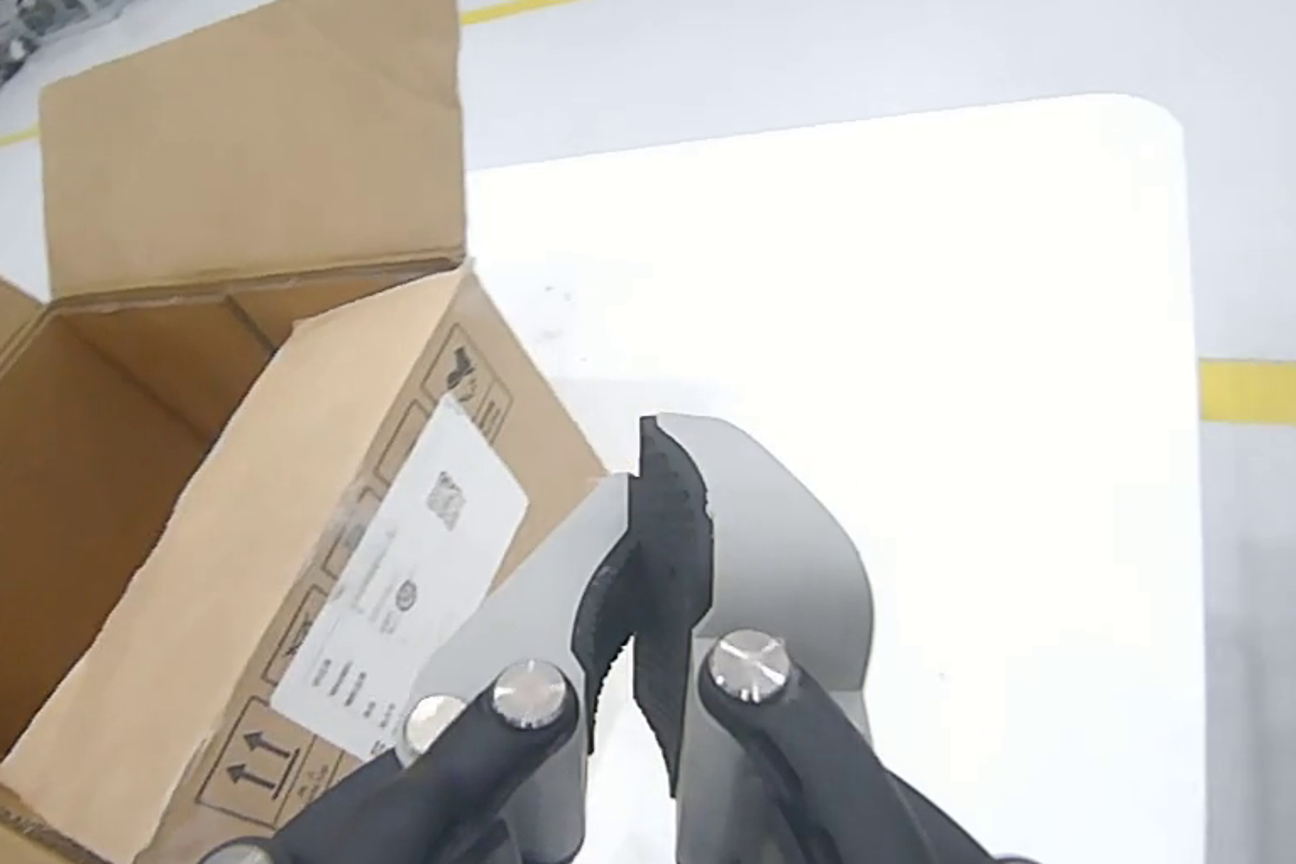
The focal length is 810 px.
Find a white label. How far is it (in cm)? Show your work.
Location: (428, 557)
Edge pixels: (325, 739), (491, 447)
Span in pixels = √((491 − 325)² + (739 − 447)²) = 336 px
Physical span ≈ 12.6 cm
Depth = focal length × physical span / span in pixels = 810 × 12.6 / 336 = 30.4 cm
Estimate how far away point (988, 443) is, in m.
0.371
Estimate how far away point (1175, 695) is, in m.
0.285
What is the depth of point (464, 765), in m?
0.077
